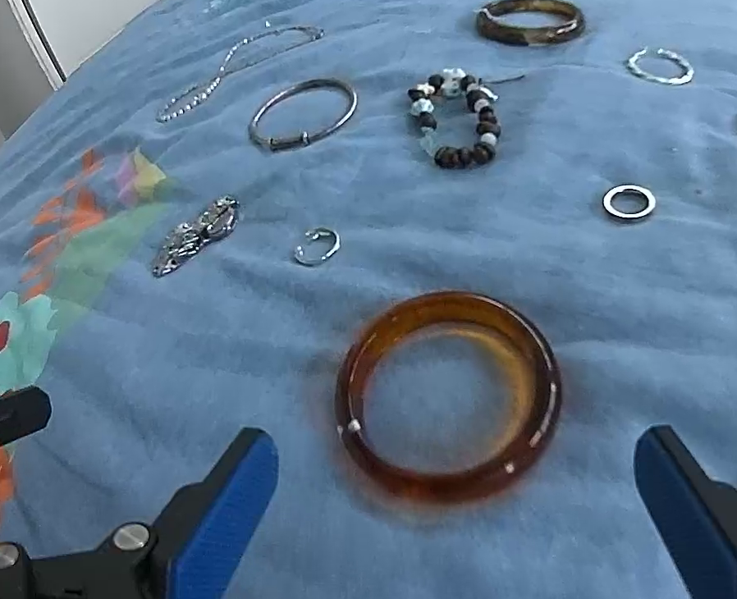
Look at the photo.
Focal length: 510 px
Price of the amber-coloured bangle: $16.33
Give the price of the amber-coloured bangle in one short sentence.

The amber-coloured bangle costs $16.33.

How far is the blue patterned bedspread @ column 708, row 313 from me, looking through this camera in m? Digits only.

0.145

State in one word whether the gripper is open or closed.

Open

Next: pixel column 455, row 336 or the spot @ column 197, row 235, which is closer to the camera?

pixel column 455, row 336

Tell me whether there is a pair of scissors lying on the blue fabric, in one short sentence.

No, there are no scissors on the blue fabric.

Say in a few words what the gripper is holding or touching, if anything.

Nothing at all

